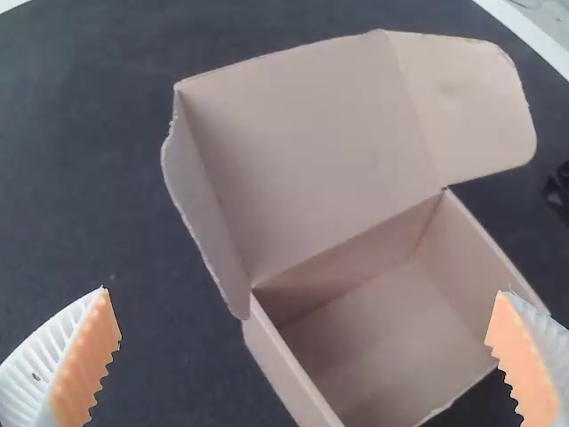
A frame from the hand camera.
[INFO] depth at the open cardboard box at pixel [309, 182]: 0.303m
